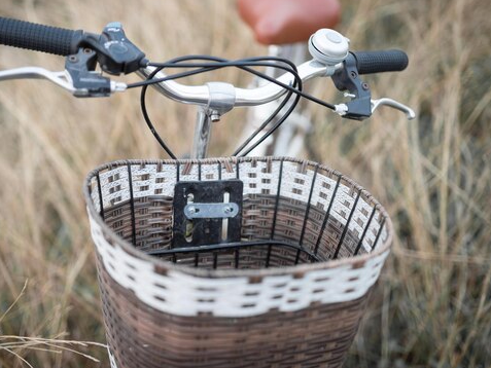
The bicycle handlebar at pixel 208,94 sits 83.0 centimeters from the camera.
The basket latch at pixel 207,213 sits 86.4 centimeters from the camera.
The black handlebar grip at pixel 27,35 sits 82.8 centimeters from the camera.
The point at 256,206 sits 91.2 centimeters from the camera.
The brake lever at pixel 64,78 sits 79.2 centimeters from the camera.
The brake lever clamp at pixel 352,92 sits 87.9 centimeters from the camera.
